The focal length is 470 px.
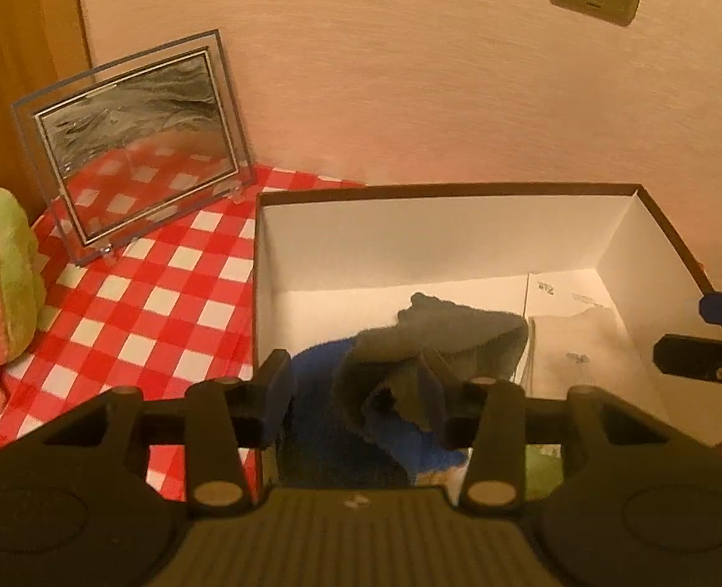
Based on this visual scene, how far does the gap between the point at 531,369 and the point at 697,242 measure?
327mm

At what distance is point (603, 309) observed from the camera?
412 millimetres

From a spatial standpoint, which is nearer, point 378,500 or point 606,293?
point 378,500

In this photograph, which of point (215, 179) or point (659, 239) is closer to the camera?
point (659, 239)

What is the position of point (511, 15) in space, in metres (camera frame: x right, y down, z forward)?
(0.137, -0.245, 0.349)

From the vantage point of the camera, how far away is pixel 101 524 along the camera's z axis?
51 millimetres

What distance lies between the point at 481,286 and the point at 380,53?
24.4cm

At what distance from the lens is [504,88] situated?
0.406 m

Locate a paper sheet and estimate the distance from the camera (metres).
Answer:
(569, 326), 0.391 metres

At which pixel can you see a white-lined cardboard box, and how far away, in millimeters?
[431,238], 381 millimeters

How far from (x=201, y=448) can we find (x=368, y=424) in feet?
0.751

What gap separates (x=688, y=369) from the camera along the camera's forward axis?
168 millimetres

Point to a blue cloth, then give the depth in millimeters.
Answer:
(324, 382), 321 millimeters

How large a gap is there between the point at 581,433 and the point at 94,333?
0.403 meters

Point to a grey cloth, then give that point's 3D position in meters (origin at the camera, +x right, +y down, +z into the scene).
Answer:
(450,338), at (0.065, 0.033, 0.335)

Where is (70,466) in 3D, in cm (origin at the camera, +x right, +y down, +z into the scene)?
(-4.7, 2.9, 6.2)

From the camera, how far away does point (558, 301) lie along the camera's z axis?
16.67 inches

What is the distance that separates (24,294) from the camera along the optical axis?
0.316 metres

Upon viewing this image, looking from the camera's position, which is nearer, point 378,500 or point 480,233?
point 378,500

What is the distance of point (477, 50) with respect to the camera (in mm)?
385

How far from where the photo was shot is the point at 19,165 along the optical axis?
40.0 centimetres
